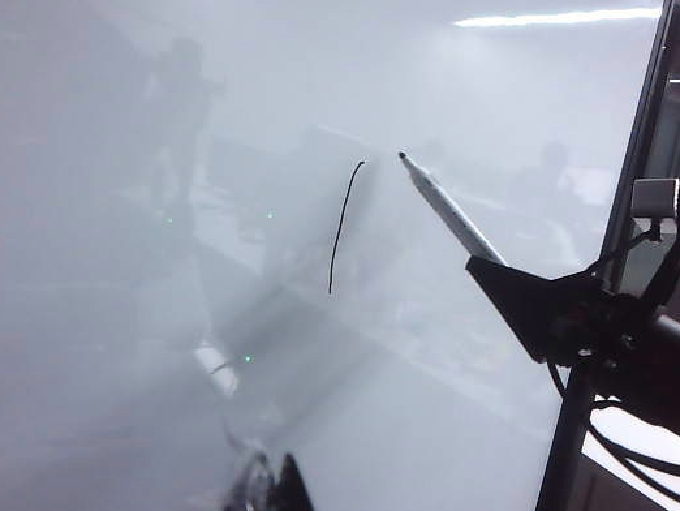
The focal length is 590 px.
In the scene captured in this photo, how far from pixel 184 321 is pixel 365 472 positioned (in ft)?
0.77

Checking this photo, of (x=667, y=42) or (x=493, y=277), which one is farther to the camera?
(x=667, y=42)

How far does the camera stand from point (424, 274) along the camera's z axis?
497 millimetres

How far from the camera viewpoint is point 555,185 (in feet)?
1.83

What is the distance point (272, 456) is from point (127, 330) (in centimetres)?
16.3

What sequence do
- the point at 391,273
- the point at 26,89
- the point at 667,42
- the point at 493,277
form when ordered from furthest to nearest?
the point at 667,42
the point at 391,273
the point at 493,277
the point at 26,89

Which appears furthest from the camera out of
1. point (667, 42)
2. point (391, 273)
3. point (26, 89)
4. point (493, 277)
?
point (667, 42)

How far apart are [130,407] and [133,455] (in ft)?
0.11

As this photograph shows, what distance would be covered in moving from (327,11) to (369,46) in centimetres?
4.1

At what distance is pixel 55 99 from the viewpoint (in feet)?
1.00

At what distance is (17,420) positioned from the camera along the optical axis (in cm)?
34.2

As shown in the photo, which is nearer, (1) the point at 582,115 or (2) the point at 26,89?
(2) the point at 26,89

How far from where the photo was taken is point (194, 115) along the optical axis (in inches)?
13.72

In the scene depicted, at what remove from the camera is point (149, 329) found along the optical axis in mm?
371

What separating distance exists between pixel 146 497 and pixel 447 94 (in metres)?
0.36

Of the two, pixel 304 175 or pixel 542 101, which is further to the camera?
pixel 542 101

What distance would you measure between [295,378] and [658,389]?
0.24 meters

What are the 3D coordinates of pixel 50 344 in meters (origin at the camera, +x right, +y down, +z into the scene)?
(-0.167, 0.051, 0.340)

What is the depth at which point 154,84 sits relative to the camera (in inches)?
12.98

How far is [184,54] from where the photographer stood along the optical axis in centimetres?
33.5

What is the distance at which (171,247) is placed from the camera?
36.4 centimetres

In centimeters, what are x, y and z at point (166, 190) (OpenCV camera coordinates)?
(-10.4, -3.9, 35.2)

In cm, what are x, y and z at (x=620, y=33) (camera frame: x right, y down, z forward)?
(26.1, -20.7, 55.3)
